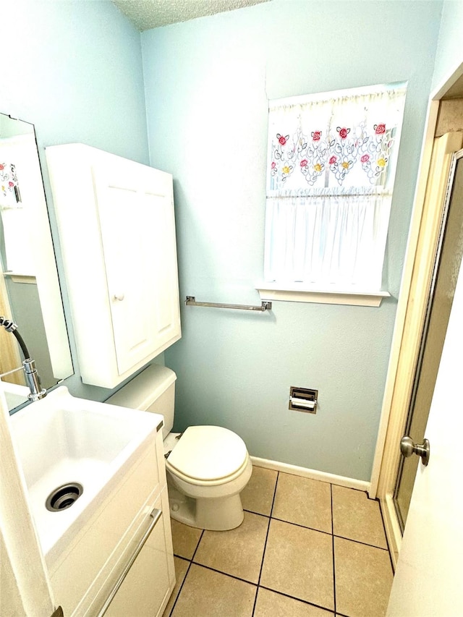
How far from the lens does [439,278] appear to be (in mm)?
1232

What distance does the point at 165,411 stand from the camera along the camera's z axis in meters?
1.63

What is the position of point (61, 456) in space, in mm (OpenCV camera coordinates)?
(-664, 580, 1135)

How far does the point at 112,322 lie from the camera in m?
1.18

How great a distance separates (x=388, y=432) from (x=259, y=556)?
0.90 metres

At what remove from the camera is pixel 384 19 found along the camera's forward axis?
1177 mm

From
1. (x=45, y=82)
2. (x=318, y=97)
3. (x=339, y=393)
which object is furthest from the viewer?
(x=339, y=393)

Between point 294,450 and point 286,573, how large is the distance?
2.00ft

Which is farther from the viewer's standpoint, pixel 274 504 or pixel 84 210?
pixel 274 504

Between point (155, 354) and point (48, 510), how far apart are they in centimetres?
74

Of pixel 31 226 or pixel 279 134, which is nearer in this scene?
pixel 31 226

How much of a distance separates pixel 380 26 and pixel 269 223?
88cm

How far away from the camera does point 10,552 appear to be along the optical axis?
0.29 meters

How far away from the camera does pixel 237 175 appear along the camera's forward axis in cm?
150

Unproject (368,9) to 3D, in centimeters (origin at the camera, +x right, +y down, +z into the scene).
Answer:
(56, -122, 118)

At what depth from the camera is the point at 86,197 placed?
104 cm

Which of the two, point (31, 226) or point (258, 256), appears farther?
point (258, 256)

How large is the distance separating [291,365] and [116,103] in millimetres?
1588

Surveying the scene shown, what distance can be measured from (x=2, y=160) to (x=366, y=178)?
1432 millimetres

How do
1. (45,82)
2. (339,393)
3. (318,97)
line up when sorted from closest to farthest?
(45,82) < (318,97) < (339,393)

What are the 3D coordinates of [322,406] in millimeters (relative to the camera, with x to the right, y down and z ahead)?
(528, 572, 1686)

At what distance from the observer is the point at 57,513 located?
0.90m

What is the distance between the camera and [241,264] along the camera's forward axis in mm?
1611
